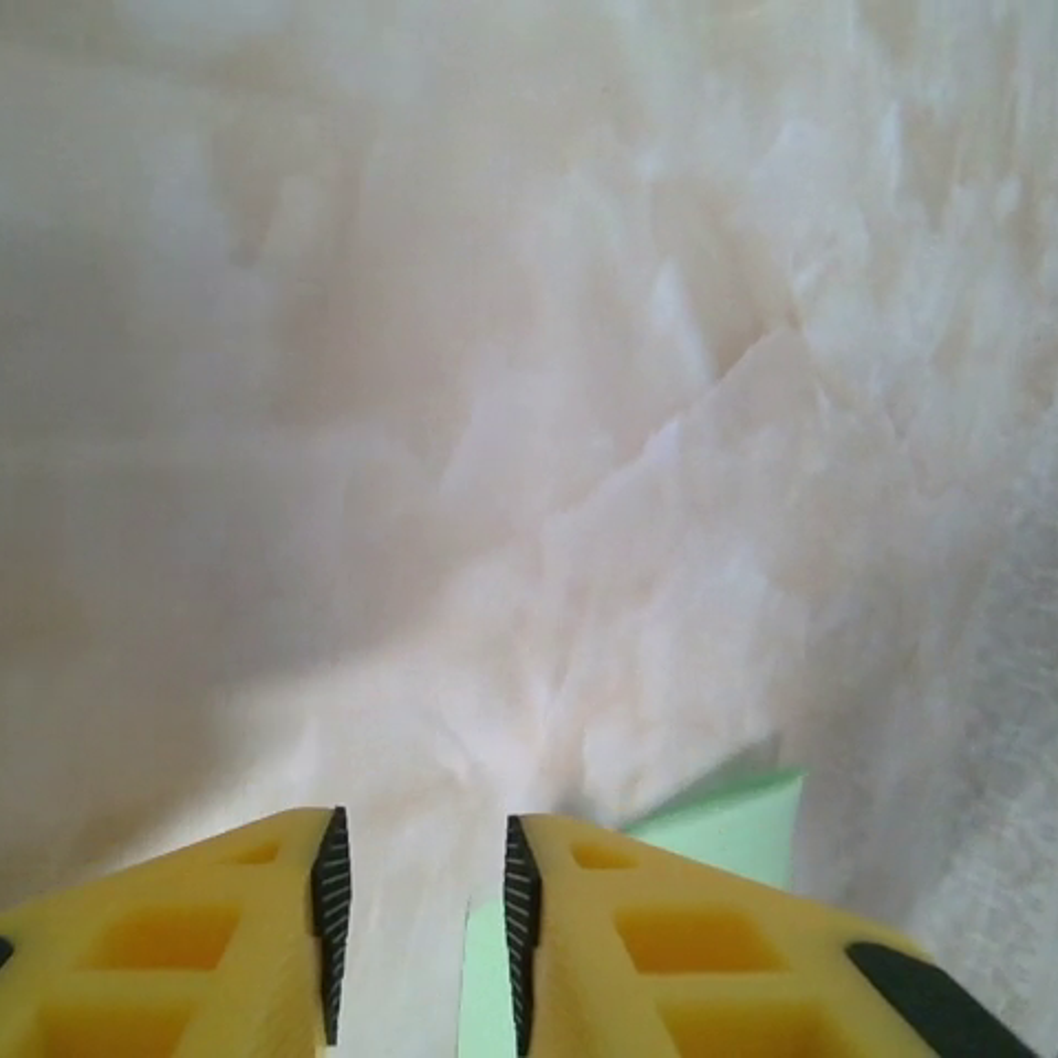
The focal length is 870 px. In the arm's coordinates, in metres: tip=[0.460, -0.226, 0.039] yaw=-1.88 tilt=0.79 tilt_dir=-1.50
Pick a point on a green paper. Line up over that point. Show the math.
Green paper: pixel (737, 827)
Spot straight below the gripper: (311, 784)
Error right in the picture: about 0.111 m
Error up in the picture: about -0.046 m
Picture right, in the arm's axes = (cos(yaw), sin(yaw)) = (cos(-1.88), sin(-1.88)) = (-0.304, -0.953)
Picture up, in the arm's axes = (-sin(yaw), cos(yaw)) = (0.953, -0.304)
Move = error right * picture right + error up * picture up = 0.111 * (-0.304, -0.953) + (-0.046) * (0.953, -0.304) = (-0.078, -0.092) m
Target = tip + move = (0.460, -0.226) + (-0.078, -0.092) = (0.382, -0.318) m
Length of the move = sqrt((-0.078)^2 + (-0.092)^2) = 0.121 m
Already lined up (within 0.02 m)? 0.121 >= 0.02, so no
